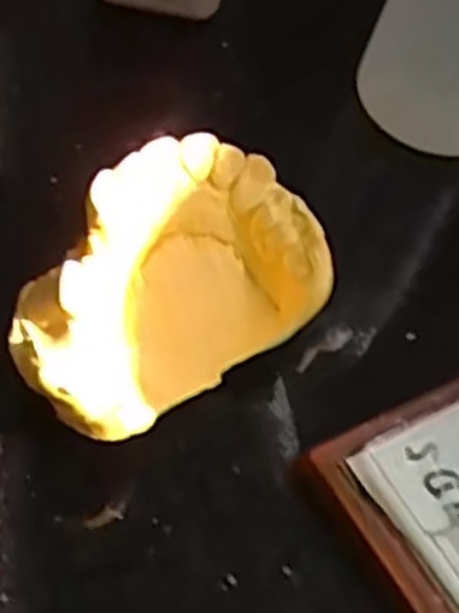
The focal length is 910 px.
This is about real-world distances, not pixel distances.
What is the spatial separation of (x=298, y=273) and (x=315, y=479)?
0.141 feet

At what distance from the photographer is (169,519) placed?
189 millimetres

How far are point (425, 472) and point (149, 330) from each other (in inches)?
2.46

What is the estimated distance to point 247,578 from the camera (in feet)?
0.609

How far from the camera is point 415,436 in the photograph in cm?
19.5

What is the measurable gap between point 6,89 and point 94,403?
123mm

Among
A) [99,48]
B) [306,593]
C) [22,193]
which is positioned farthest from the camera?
[99,48]

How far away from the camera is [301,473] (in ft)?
0.647

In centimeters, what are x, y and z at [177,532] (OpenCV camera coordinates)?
(-1.1, 4.5, 18.8)

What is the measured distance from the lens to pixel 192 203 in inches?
7.95

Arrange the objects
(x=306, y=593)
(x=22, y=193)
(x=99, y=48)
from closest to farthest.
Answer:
(x=306, y=593)
(x=22, y=193)
(x=99, y=48)

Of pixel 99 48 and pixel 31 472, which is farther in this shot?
pixel 99 48

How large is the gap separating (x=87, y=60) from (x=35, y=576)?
0.157 metres

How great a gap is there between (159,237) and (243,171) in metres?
0.024

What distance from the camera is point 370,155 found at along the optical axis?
278mm

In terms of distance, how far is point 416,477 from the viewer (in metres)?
0.190

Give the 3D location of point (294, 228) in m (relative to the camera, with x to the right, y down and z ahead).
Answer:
(0.014, -0.017, 0.203)

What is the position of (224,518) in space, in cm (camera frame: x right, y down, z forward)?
(-0.1, 4.3, 19.2)

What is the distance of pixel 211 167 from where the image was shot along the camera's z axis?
0.201m

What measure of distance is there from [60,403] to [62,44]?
14.6 cm

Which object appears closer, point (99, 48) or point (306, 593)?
point (306, 593)

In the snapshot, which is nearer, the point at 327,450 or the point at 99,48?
the point at 327,450

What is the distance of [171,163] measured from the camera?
0.647 ft
